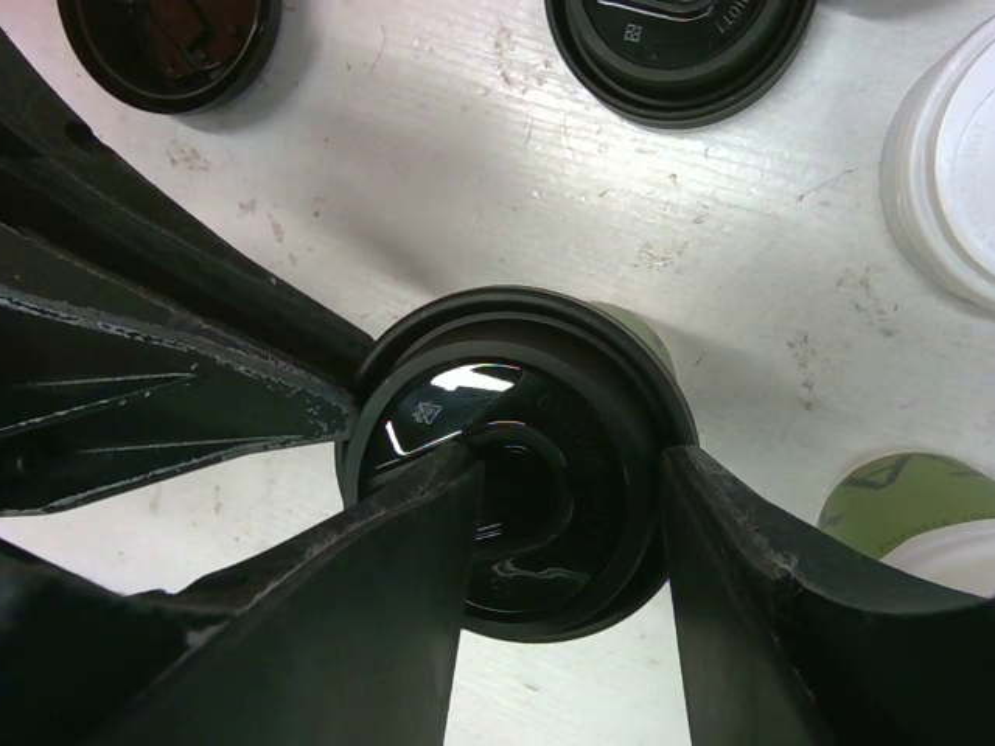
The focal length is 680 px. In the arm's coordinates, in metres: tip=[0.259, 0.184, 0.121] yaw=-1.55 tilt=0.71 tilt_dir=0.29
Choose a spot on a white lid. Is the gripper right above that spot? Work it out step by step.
White lid: at (984, 558)
Spot straight below the gripper: (566, 454)
Gap right in the image: about 0.089 m
Gap up in the image: about -0.019 m
Image right, in the arm's axes = (cos(yaw), sin(yaw)) = (cos(-1.55), sin(-1.55)) = (0.021, -1.000)
Image up, in the arm's axes = (-sin(yaw), cos(yaw)) = (1.000, 0.021)
Move = gap right * image right + gap up * image up = 0.089 * (0.021, -1.000) + (-0.019) * (1.000, 0.021) = (-0.017, -0.089) m
Target = tip + move = (0.259, 0.184) + (-0.017, -0.089) = (0.242, 0.095) m
Length of the move = sqrt((-0.017)^2 + (-0.089)^2) = 0.091 m
Lined up (within 0.02 m)? 0.091 >= 0.02, so no
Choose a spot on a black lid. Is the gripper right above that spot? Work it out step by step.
Black lid: at (174, 53)
Spot straight below the gripper: (566, 454)
Gap right in the image: about -0.190 m
Gap up in the image: about 0.121 m
Image right, in the arm's axes = (cos(yaw), sin(yaw)) = (cos(-1.55), sin(-1.55)) = (0.021, -1.000)
Image up, in the arm's axes = (-sin(yaw), cos(yaw)) = (1.000, 0.021)
Move = gap right * image right + gap up * image up = -0.190 * (0.021, -1.000) + 0.121 * (1.000, 0.021) = (0.117, 0.193) m
Target = tip + move = (0.259, 0.184) + (0.117, 0.193) = (0.376, 0.377) m
Length of the move = sqrt(0.117^2 + 0.193^2) = 0.226 m
Lined up (within 0.02 m)? 0.226 >= 0.02, so no
